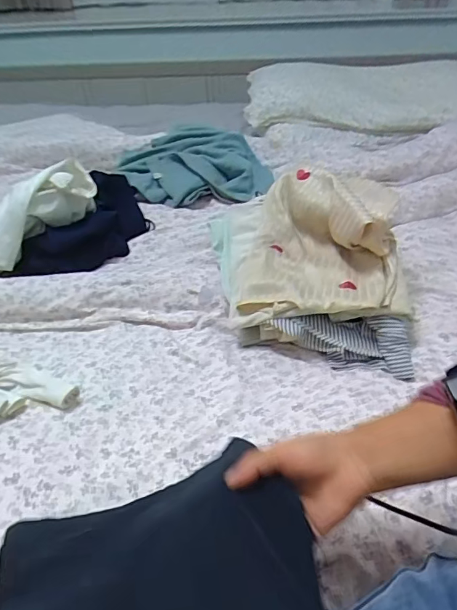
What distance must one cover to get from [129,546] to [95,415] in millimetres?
222

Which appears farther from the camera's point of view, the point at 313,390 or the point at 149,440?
the point at 313,390

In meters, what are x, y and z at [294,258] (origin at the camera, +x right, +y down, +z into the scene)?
(0.103, -0.072, 0.703)

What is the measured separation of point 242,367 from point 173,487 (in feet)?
0.693

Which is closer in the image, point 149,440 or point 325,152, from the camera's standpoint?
point 149,440

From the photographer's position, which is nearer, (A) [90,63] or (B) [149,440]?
(B) [149,440]

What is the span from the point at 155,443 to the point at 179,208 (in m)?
0.576

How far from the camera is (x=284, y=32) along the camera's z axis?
6.609ft

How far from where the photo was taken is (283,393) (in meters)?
0.607

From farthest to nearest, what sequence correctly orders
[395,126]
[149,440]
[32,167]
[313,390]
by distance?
[395,126] → [32,167] → [313,390] → [149,440]

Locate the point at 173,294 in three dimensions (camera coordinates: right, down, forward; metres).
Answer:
(-0.088, -0.016, 0.733)

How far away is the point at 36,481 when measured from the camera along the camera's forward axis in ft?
1.568

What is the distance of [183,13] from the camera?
2056 millimetres

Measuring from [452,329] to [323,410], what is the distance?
0.842ft

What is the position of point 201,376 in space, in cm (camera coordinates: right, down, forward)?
(-3.8, 10.0, 64.1)

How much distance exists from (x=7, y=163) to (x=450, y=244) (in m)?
1.028

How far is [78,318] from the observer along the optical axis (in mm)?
713

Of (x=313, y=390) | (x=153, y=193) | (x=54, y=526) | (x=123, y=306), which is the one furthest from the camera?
(x=153, y=193)

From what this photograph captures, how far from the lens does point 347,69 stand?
4.999 ft

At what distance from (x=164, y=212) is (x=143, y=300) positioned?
0.318 meters

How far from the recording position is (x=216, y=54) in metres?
2.166

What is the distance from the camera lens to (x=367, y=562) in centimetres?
43.9

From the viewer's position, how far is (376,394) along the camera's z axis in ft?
1.924
